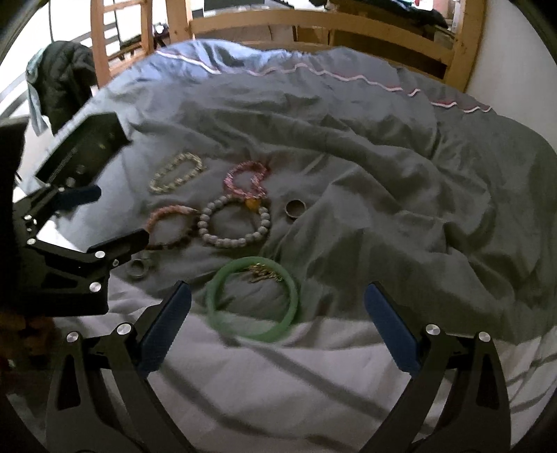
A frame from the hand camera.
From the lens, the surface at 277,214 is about 0.21 metres away.
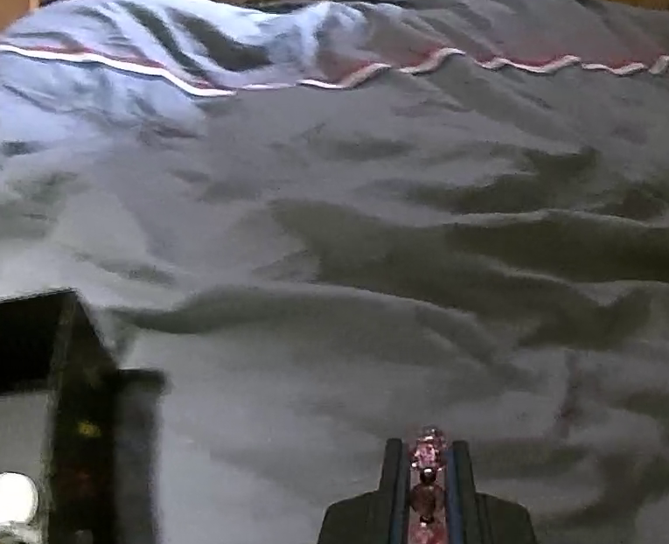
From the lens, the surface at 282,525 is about 0.21 metres away.
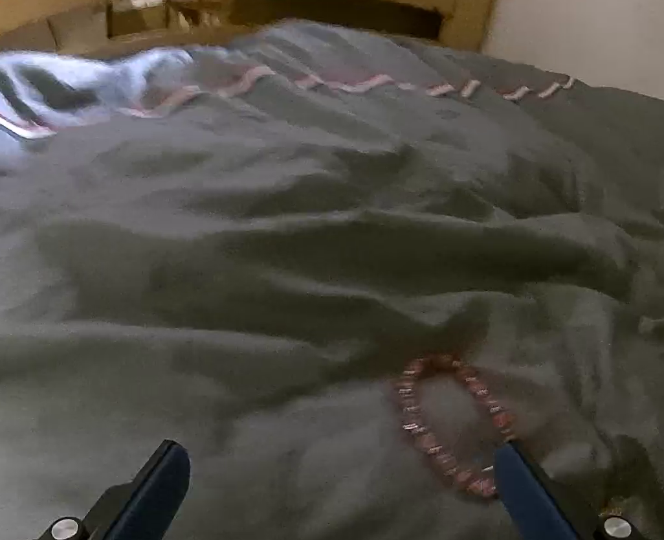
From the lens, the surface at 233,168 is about 0.24 metres away.
